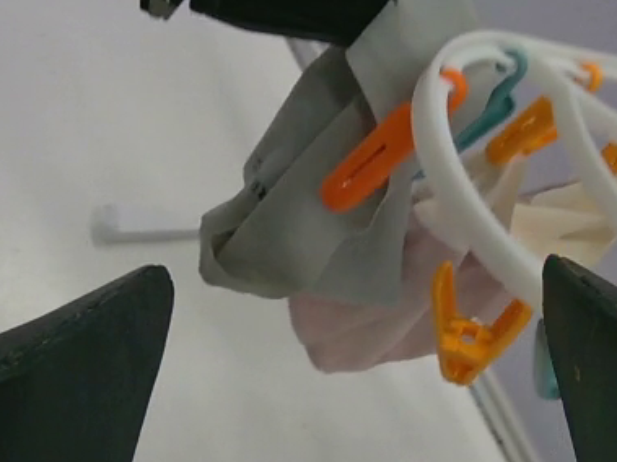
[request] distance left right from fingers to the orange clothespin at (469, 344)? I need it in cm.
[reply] Right 3.7cm.
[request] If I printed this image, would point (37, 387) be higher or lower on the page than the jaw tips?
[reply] Lower.
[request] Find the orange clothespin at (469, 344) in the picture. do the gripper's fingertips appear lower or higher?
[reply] Higher.
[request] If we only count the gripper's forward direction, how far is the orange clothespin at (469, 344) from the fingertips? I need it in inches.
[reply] 0.9in.
